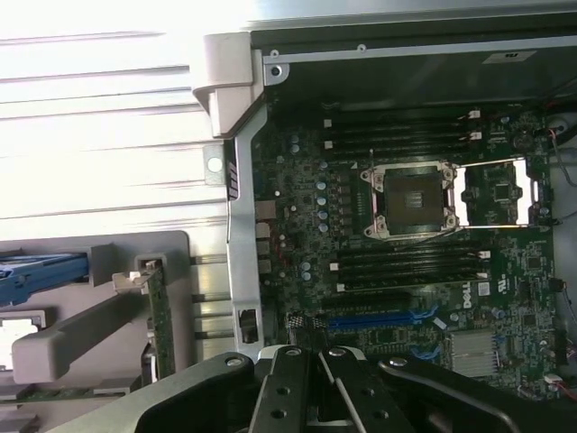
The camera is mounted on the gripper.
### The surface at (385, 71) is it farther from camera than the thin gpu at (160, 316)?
no

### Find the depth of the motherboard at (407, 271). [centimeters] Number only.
35.2

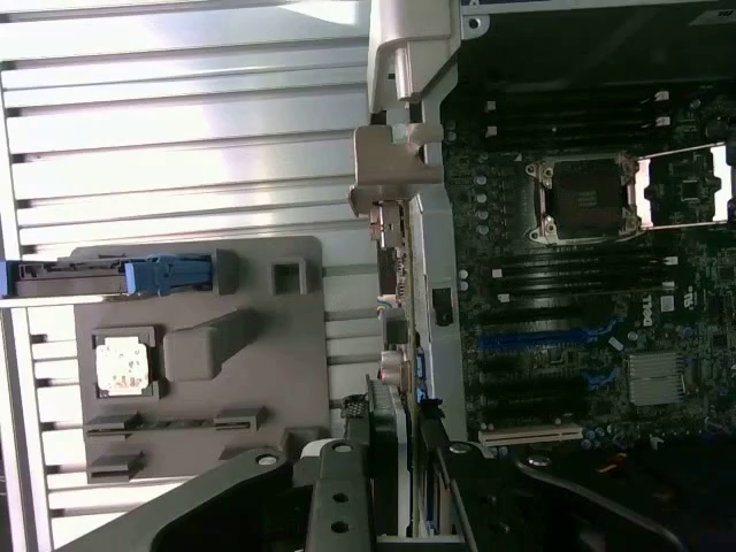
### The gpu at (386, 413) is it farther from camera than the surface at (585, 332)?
no

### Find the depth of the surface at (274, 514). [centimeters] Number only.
9.8

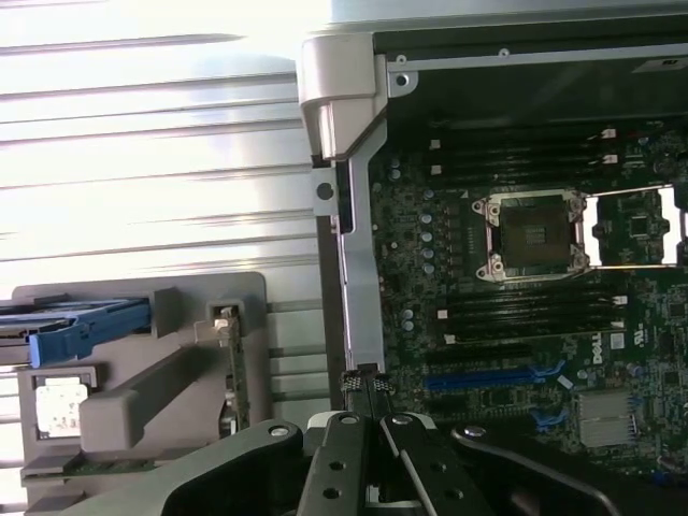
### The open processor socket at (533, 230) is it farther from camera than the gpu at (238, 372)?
yes

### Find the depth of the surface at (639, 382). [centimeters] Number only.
35.9

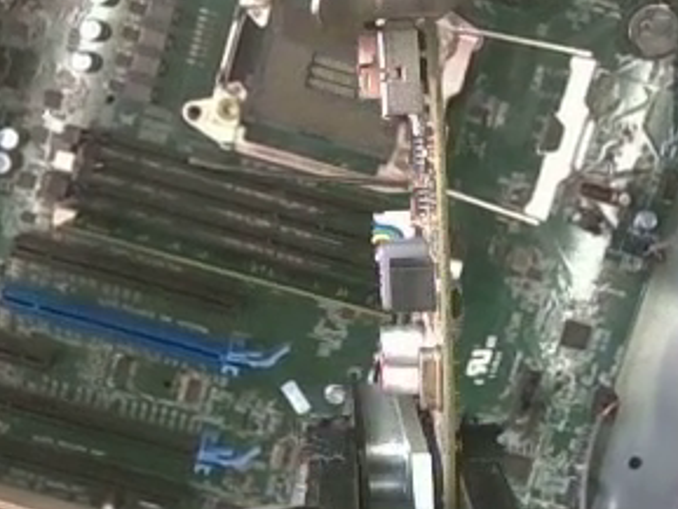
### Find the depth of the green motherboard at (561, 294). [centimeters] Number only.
36.7

